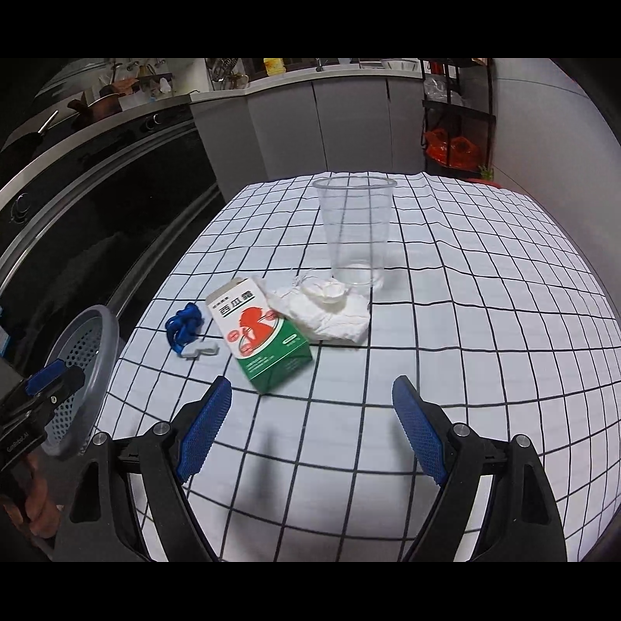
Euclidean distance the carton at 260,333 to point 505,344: 21 centimeters
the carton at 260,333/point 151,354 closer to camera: the carton at 260,333
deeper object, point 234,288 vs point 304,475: point 234,288
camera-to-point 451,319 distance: 18 centimeters
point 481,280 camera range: 21 centimeters
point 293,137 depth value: 97 centimeters
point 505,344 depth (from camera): 16 centimeters
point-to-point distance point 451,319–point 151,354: 30 centimeters
